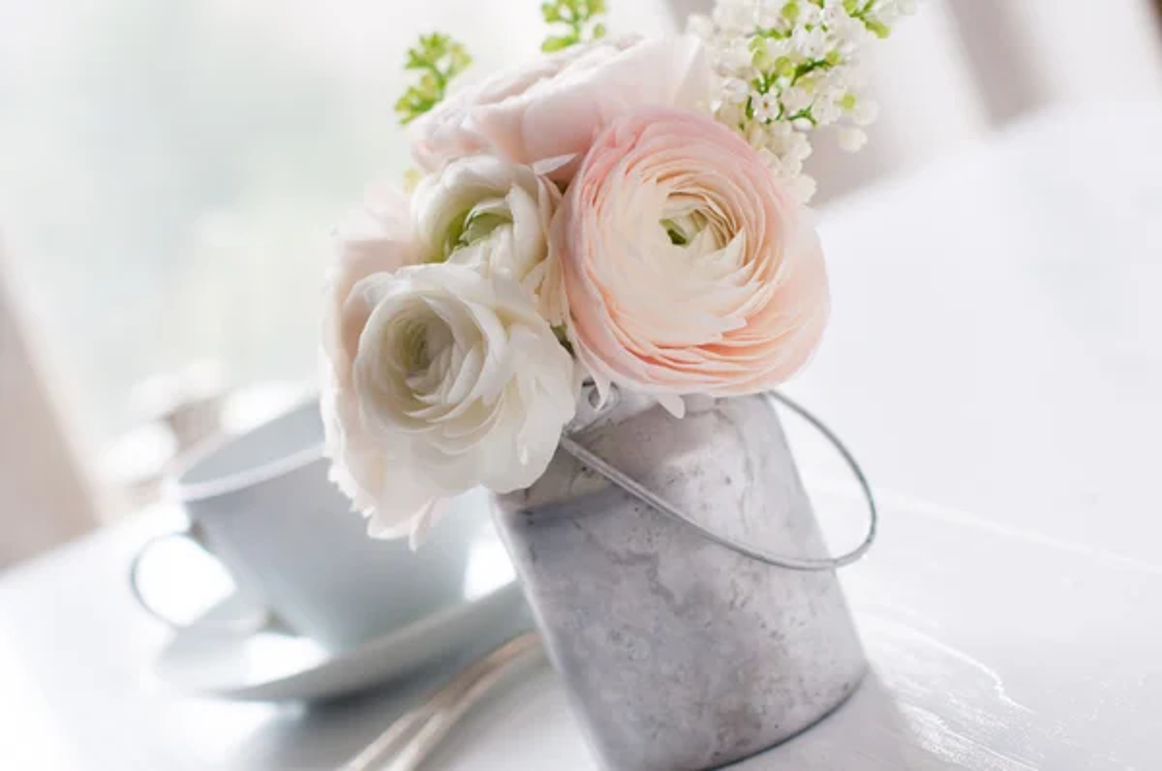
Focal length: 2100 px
Which one is closer to the lens, the teacup handle near (204, 622) or the metal bucket handle near (733, 543), in this image?
=> metal bucket handle
What's the overall length of the teacup handle near (204, 622)? (Unit: mm)
=> 54
I'm curious how wide the teacup handle near (204, 622) is. (Unit: mm)
=> 32
Find the depth of the white saucer. (Unit: mm)
=> 693
